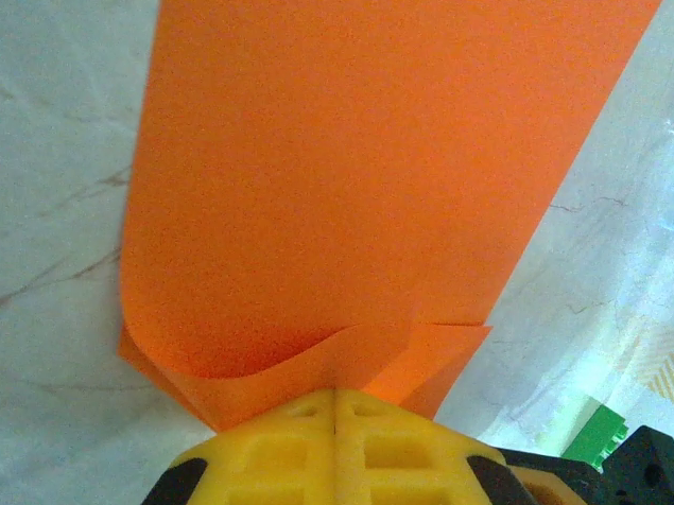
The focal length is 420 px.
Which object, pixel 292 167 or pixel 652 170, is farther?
pixel 652 170

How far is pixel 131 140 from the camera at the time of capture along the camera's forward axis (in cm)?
4.7

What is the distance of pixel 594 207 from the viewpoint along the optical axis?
14.3 cm

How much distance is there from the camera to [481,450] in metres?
0.064

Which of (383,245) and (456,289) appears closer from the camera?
(383,245)

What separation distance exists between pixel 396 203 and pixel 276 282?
0.089 ft

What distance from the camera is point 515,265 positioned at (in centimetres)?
12.3

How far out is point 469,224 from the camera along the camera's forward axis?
0.097 meters

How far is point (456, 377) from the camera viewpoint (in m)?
0.127

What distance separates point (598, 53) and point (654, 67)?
0.040 metres

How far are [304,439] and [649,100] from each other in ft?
0.472

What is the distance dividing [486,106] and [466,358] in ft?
0.251

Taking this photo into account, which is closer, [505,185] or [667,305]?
[505,185]

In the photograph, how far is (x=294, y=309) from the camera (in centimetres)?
7.4

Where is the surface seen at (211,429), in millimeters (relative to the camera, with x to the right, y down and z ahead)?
(-22, 31, 73)

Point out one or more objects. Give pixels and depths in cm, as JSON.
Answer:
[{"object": "green block", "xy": [602, 434], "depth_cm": 33.7}, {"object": "paper", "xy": [358, 179], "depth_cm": 7.0}]

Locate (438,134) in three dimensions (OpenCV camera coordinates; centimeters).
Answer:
(1.9, -2.2, 7.7)

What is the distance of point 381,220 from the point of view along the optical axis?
3.06 inches
